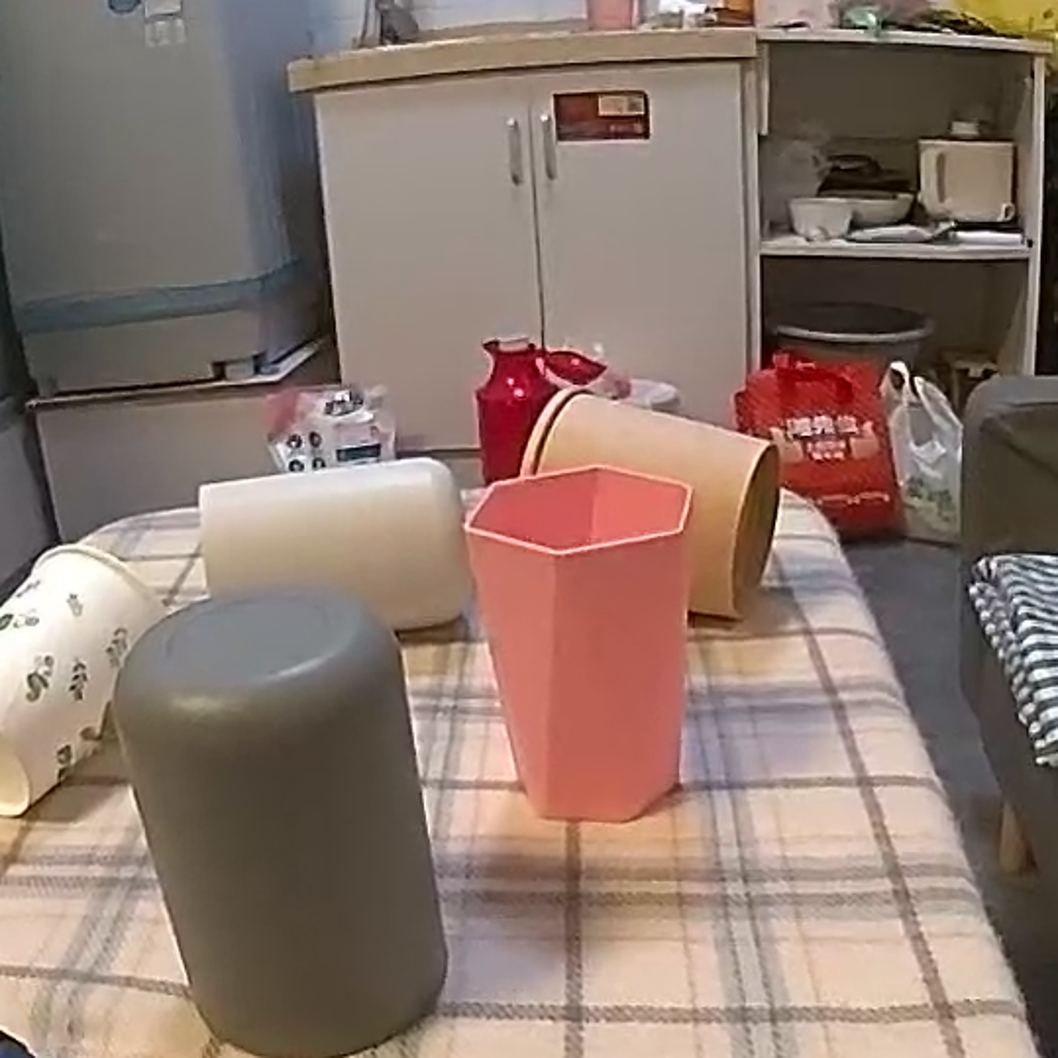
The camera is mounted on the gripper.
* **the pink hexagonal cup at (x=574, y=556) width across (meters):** 0.057
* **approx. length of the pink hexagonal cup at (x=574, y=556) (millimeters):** 110
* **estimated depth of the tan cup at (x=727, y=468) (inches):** 17.9
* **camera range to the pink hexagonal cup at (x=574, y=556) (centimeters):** 32.2
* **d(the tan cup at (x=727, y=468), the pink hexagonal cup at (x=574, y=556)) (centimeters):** 15.3
